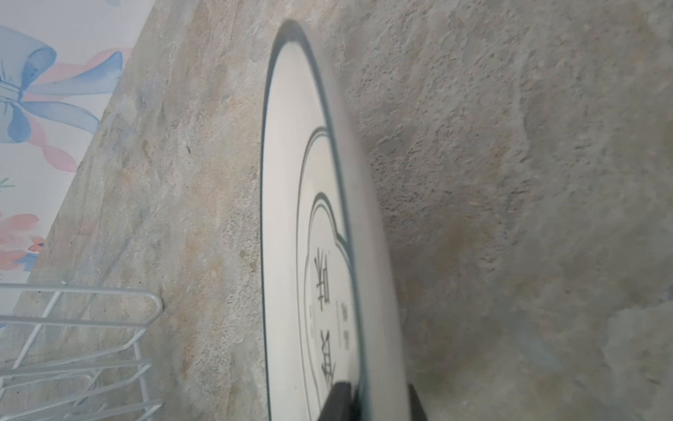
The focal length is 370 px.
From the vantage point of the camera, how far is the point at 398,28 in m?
0.160

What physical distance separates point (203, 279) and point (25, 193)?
410 millimetres

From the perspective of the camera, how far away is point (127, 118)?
373 millimetres

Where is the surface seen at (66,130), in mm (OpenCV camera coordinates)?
(-317, -91, 467)

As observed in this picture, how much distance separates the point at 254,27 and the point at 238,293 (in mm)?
157

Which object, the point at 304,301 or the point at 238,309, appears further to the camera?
the point at 238,309

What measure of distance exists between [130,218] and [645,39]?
1.239ft

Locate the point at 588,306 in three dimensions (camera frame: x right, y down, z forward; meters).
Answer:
(0.078, 0.028, 0.107)

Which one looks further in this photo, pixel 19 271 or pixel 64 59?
pixel 19 271

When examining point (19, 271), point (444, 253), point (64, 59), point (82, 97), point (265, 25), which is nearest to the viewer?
point (444, 253)

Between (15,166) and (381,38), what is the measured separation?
0.512 meters

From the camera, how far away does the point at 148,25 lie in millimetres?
351

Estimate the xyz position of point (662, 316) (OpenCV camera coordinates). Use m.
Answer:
(0.091, 0.028, 0.095)

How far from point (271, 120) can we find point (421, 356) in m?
0.114

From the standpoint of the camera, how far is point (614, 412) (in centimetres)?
10.2

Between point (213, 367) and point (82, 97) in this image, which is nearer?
point (213, 367)

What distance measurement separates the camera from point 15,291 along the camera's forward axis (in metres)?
0.662

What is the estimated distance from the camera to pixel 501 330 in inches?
4.88

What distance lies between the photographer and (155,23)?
34.2cm

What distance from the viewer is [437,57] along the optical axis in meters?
0.146

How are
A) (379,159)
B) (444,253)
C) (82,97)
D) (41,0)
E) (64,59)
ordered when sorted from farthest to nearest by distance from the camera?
(82,97) > (64,59) > (41,0) > (379,159) > (444,253)

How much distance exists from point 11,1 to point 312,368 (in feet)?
1.357

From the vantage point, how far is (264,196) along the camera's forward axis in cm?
19.0
